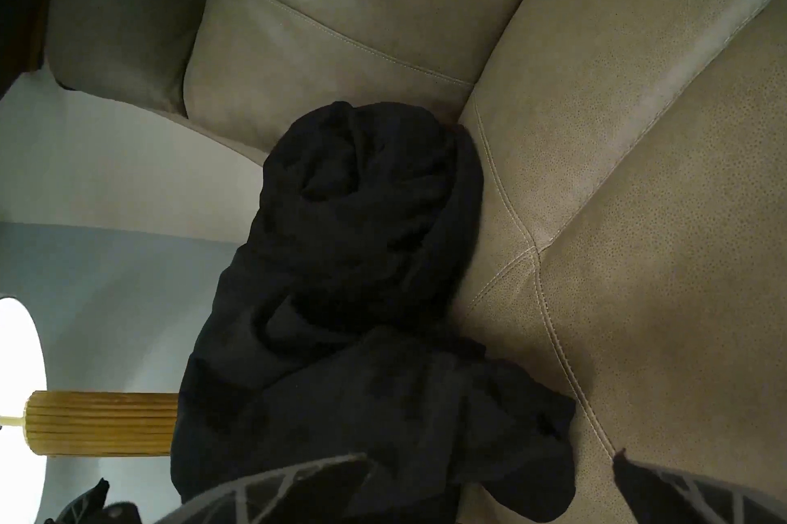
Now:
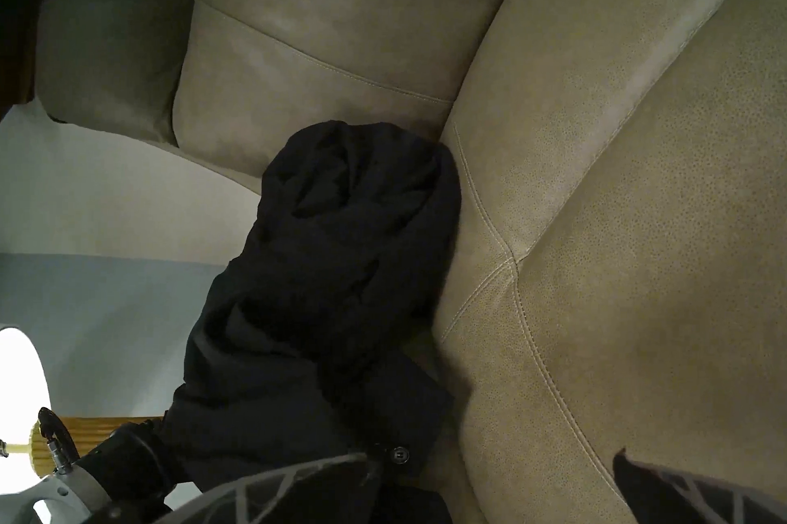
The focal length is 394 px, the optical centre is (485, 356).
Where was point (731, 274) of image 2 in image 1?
[774, 275]
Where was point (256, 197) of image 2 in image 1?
[260, 176]
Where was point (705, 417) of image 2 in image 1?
[736, 420]
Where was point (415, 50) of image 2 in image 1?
[439, 28]
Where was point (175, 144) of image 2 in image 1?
[184, 114]
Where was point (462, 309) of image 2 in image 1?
[478, 297]
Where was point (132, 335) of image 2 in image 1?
[129, 310]
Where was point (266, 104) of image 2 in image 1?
[281, 77]
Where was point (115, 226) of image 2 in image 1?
[116, 198]
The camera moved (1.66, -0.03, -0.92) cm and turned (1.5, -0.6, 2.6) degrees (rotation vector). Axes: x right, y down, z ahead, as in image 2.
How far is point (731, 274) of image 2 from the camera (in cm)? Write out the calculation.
In image 1: (774, 275)
Lens distortion: too large to triangulate
Depth by eye ≈ 17.4 cm
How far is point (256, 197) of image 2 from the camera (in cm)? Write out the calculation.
In image 1: (260, 176)
Lens distortion: too large to triangulate
Depth by eye ≈ 118.1 cm
